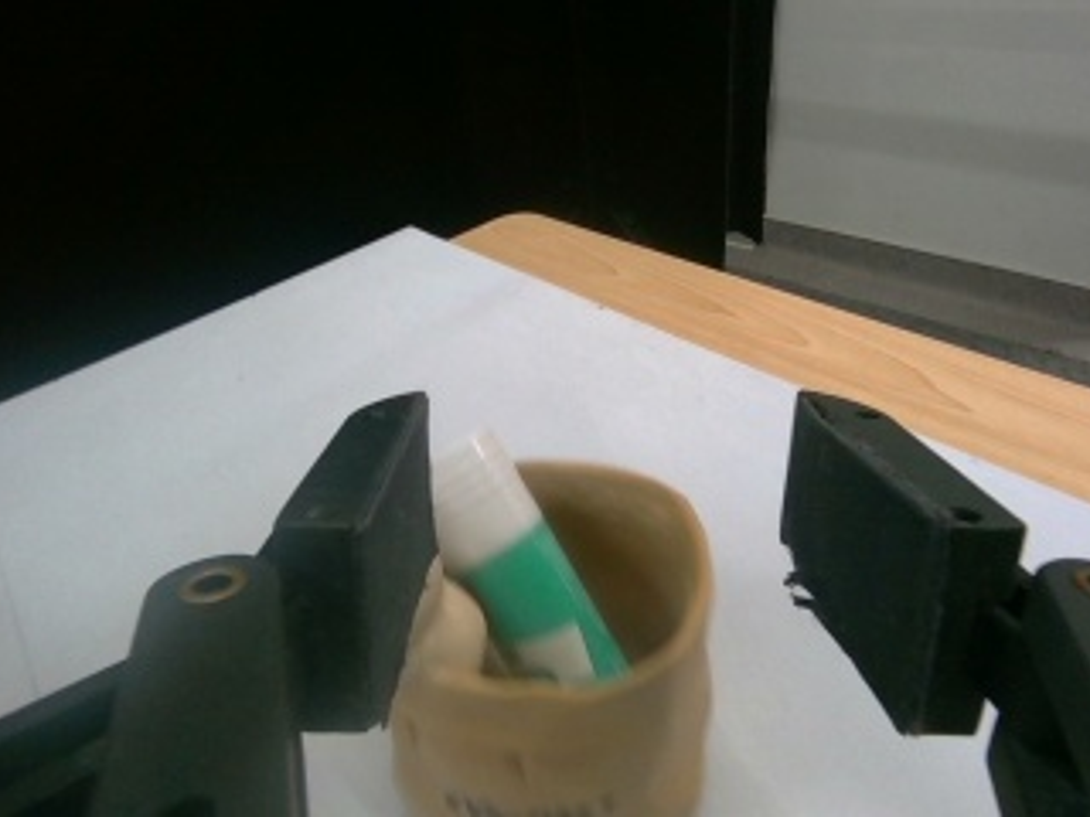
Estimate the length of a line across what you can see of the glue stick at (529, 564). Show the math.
Actual size ~ 2.0 cm
Edges: (479, 594), (559, 548)
Size in the image = sqrt((559 - 479)**2 + (594 - 548)**2) = 92 px
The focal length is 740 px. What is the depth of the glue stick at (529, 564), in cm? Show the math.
Distance from the camera = focal length * actual size / size in the image = 740 * 2.0 / 92 = 16.1 cm
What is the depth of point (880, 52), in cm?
143.1
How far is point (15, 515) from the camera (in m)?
0.32
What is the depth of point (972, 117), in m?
1.37
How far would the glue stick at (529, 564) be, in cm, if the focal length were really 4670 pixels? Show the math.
Distance from the camera = focal length * actual size / size in the image = 4670 * 2.0 / 92 = 101.5 cm
